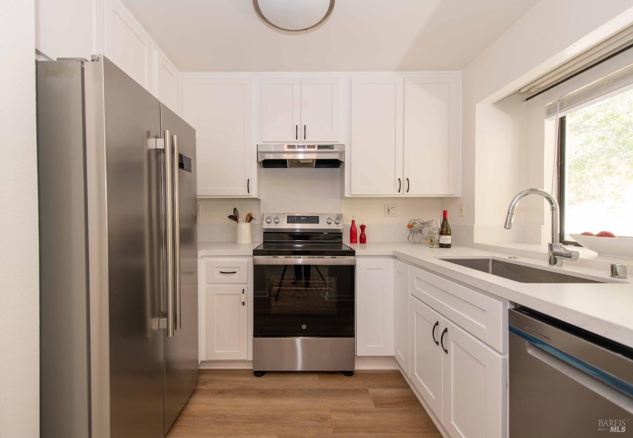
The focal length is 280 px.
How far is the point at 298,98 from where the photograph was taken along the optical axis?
2307mm

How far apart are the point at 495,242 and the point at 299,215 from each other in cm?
155

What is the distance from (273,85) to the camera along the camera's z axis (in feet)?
7.55

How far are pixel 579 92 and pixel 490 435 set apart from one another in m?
1.83

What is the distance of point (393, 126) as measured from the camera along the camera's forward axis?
2336 mm

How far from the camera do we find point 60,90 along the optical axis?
3.15 ft

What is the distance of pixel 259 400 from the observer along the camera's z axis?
177cm

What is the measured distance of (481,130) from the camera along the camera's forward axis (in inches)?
84.0

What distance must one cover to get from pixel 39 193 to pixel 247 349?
5.13ft

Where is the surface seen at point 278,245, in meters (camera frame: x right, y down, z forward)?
(-0.32, 0.22, 2.37)

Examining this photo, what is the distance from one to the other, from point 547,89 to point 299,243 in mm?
2065

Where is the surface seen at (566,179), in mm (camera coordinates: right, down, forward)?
(1640, -260, 1867)

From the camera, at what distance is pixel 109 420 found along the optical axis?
971mm

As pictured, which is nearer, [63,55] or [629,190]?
[63,55]

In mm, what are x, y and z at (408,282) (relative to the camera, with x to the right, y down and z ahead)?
(587, 403, 1813)

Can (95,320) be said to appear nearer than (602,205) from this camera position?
Yes

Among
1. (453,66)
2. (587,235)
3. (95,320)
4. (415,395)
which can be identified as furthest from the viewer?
(453,66)

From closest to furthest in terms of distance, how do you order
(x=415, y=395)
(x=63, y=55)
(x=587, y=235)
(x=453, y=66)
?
(x=63, y=55)
(x=587, y=235)
(x=415, y=395)
(x=453, y=66)

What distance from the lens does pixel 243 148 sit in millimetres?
2309

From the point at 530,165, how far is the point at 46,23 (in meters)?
2.78

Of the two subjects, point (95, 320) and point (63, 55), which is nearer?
point (95, 320)

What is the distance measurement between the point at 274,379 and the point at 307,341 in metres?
0.35

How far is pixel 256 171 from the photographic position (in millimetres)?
2350
